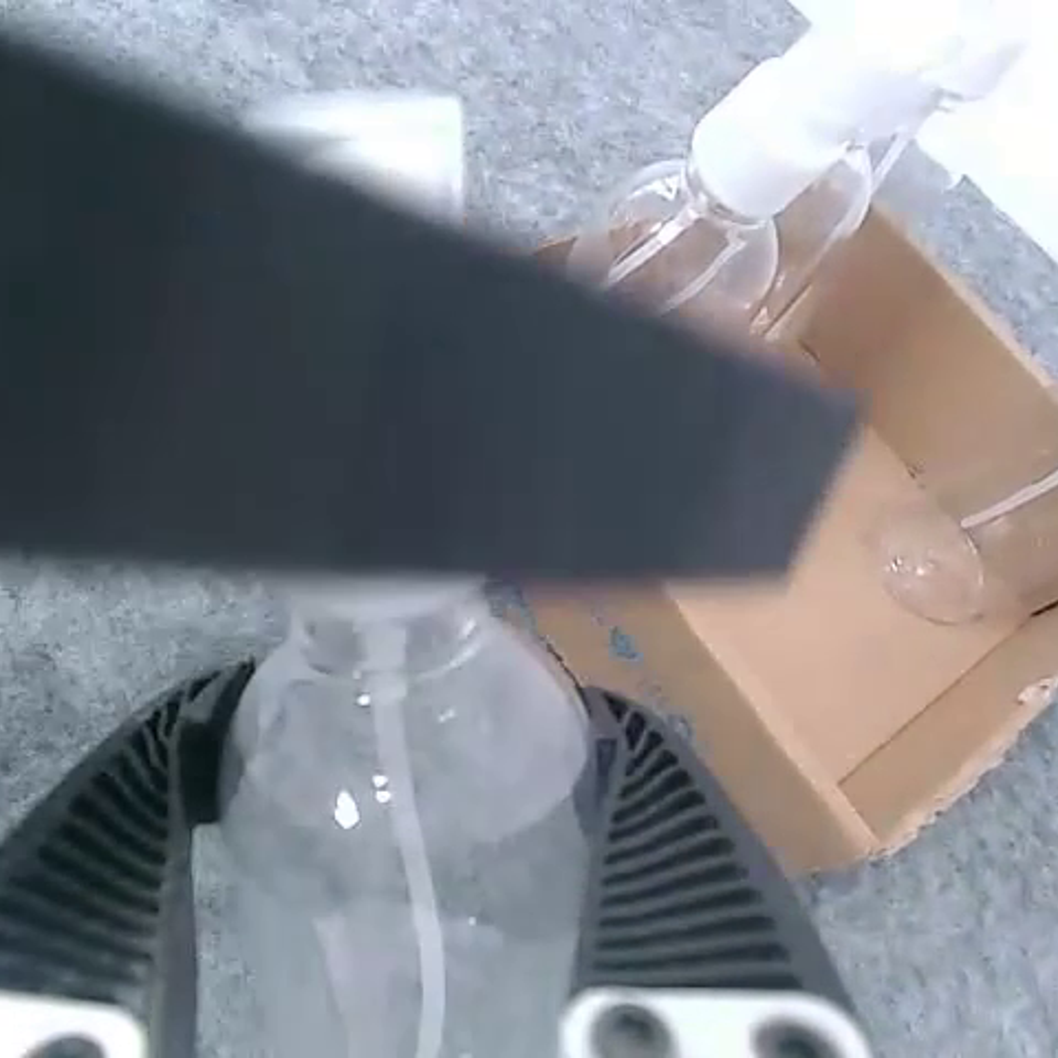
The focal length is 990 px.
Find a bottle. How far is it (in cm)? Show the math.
Pixel: (404, 772)
Opposite edges: (221, 819), (580, 819)
Size in the image = 580 − 221 = 359 px
Actual size ≈ 4.1 cm
Depth = focal length × actual size ÷ size in the image = 990 × 4.1 ÷ 359 = 11.3 cm
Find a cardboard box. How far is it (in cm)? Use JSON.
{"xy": [845, 715], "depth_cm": 27.4}
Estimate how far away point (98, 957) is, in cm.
8.3
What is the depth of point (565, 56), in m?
0.386
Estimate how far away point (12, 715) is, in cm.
21.9
